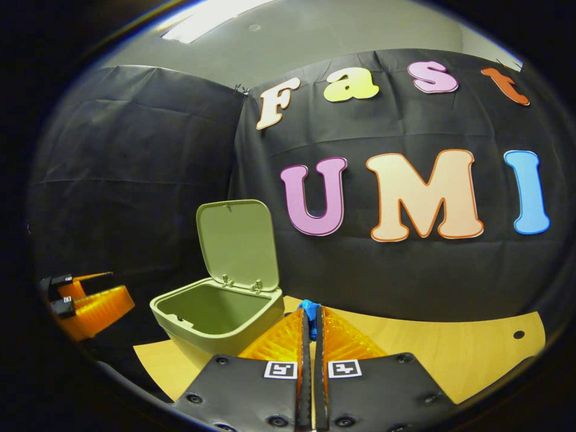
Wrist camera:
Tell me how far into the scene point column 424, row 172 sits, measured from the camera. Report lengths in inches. Somewhere near 18.5 inches.
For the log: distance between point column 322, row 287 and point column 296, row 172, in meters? 0.548 meters
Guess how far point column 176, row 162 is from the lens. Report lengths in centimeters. About 74.3 centimeters.
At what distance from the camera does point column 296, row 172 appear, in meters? 0.772 meters.
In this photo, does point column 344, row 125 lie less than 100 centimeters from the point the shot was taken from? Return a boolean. true
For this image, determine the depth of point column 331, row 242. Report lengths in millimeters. Point column 331, row 242 sits about 692 millimeters away.
